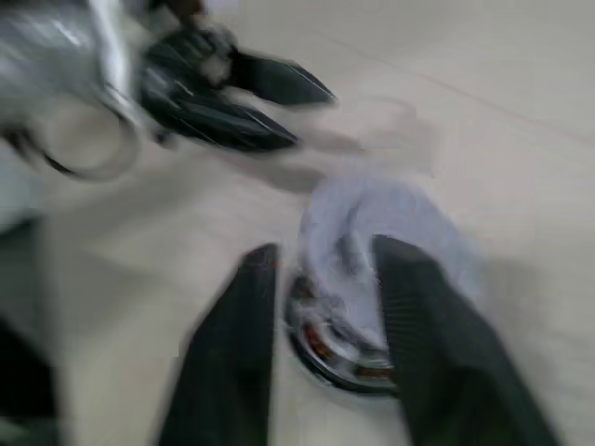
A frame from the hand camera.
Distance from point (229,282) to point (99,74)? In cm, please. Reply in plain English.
The estimated distance from point (229,282) to point (99,74) is 18.8 centimetres.
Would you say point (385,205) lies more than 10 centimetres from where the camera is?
yes
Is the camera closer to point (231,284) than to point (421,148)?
yes
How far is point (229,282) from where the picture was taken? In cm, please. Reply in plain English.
The image puts point (229,282) at a depth of 7.9 centimetres.
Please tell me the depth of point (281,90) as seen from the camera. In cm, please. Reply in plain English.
The camera depth at point (281,90) is 22.1 centimetres.
